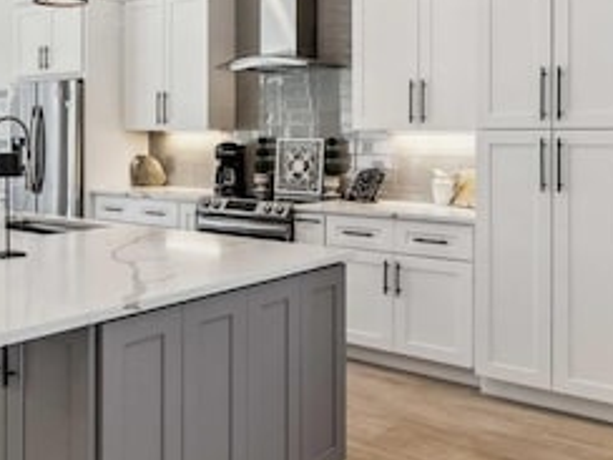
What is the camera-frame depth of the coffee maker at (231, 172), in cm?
544.1
